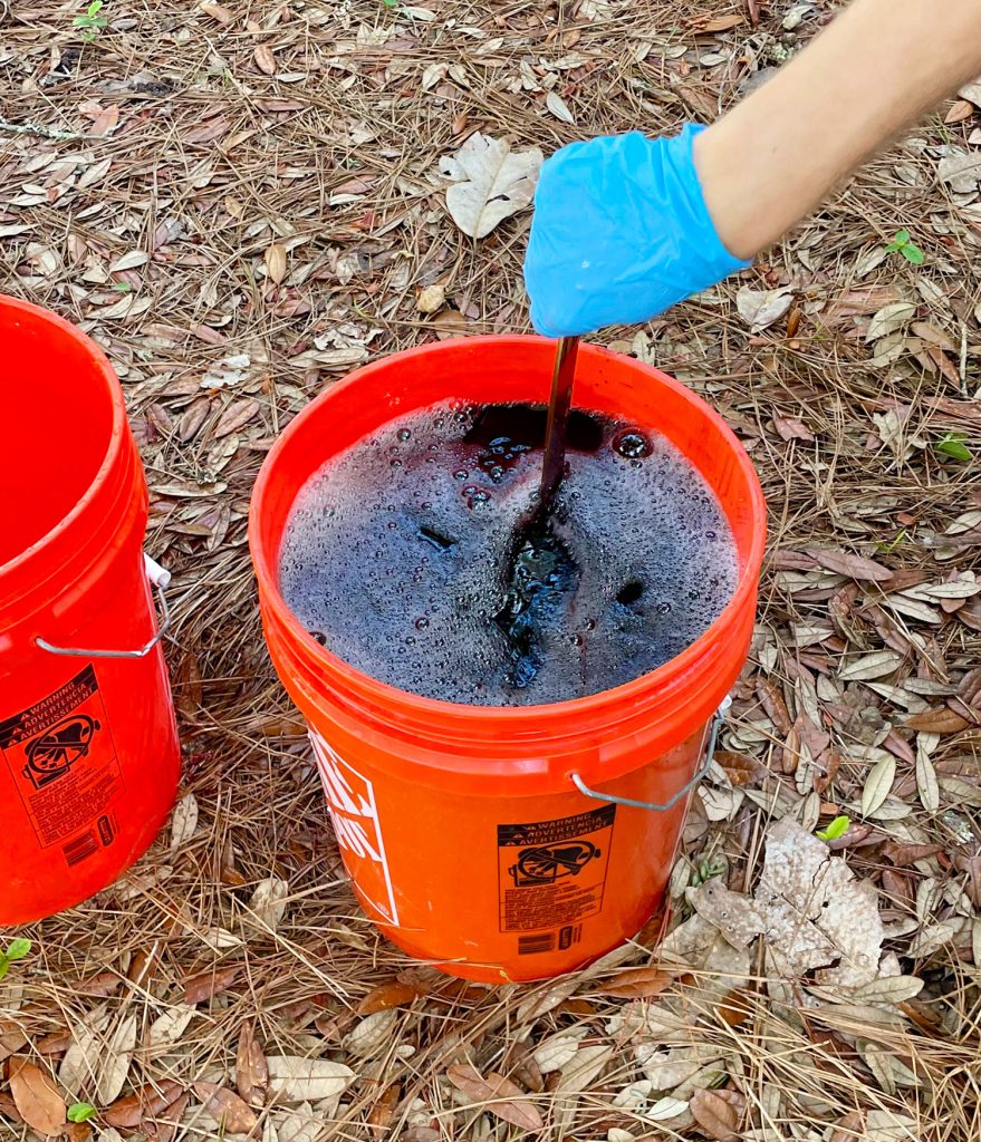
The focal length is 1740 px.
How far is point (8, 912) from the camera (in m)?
1.175
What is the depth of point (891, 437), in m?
1.459
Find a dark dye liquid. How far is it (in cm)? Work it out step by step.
Position in the image: (502, 567)
Edge pixels: (282, 557), (736, 557)
Size in pixels = 736 - 282 = 454 px
Real size: about 29.2 cm
Distance from the camera = focal length * real size / size in pixels = 1740 * 29.2 / 454 = 111.9 cm
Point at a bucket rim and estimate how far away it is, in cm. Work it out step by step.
Position in the image: (546, 708)
Edge pixels: (252, 549), (760, 562)
Size in pixels = sqrt((760 - 252)^2 + (562 - 549)^2) = 508 px
Real size: about 28.1 cm
Distance from the camera = focal length * real size / size in pixels = 1740 * 28.1 / 508 = 96.2 cm
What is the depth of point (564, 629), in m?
1.094
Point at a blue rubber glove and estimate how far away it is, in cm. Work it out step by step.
Position in the image: (618, 233)
Edge pixels: (534, 325), (703, 128)
Size in pixels = sqrt((703 - 534)^2 + (325 - 128)^2) = 260 px
Real size: about 14.8 cm
Distance from the camera = focal length * real size / size in pixels = 1740 * 14.8 / 260 = 99.0 cm
